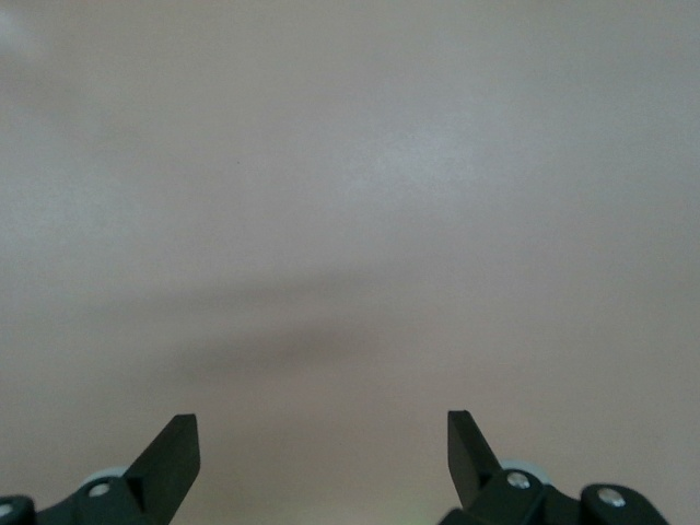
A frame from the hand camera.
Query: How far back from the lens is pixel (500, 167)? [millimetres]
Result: 609 millimetres or so.
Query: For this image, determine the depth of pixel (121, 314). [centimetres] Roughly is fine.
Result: The camera is 64 centimetres from pixel (121, 314).
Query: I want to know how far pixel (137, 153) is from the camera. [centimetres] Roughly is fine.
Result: That's 61 centimetres.
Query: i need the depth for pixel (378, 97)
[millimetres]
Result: Roughly 600 millimetres.
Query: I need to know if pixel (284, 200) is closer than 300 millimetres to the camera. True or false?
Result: false
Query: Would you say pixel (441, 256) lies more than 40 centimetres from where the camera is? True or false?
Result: true
